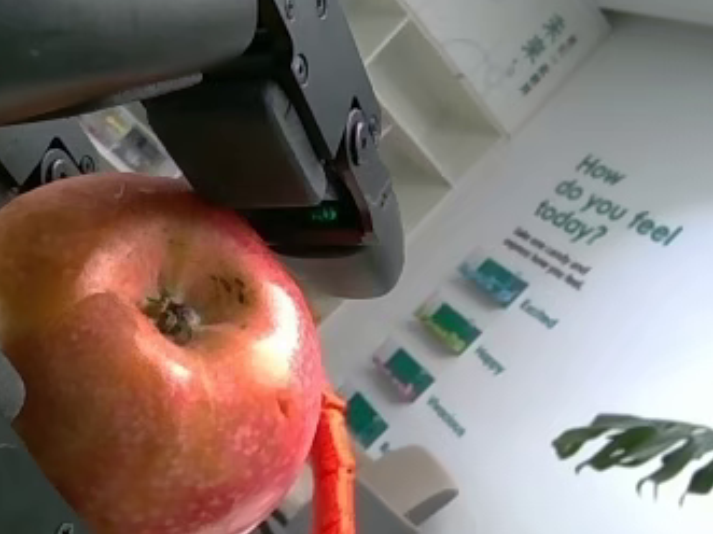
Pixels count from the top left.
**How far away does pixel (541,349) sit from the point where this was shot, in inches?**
Approximately 132.9 in.

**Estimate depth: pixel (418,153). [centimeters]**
Approximately 418.4 cm.

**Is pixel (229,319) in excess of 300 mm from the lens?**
No.

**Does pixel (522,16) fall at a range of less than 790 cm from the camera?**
Yes.

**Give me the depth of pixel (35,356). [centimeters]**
Approximately 11.3 cm.

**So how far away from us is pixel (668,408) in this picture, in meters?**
Approximately 2.933 m.

